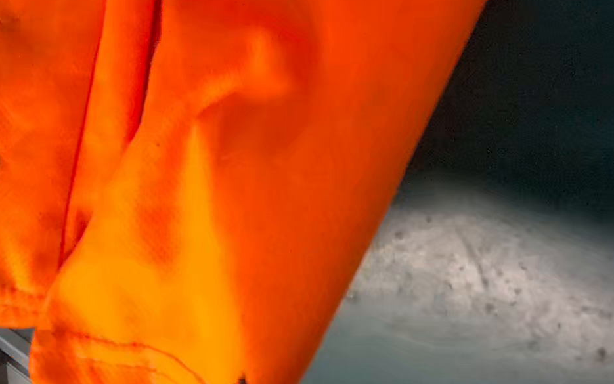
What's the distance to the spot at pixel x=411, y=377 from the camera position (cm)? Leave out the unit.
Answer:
17.5
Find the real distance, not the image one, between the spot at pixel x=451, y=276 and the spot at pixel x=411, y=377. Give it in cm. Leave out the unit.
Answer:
4.2
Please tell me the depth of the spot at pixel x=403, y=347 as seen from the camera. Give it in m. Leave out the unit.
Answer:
0.174
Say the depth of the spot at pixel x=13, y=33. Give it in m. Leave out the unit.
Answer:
0.135
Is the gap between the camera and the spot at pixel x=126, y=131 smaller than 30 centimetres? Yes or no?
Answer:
Yes.
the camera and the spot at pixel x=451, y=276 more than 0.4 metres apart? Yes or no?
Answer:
No.
